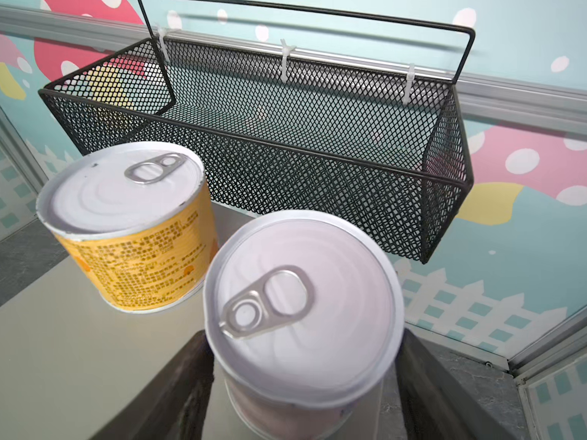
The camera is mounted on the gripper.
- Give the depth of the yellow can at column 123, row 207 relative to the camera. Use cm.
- It's roughly 12.2 centimetres from the lens.
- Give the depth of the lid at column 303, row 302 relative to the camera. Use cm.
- It's roughly 9.0 centimetres from the lens.
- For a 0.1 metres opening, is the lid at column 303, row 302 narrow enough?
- Yes
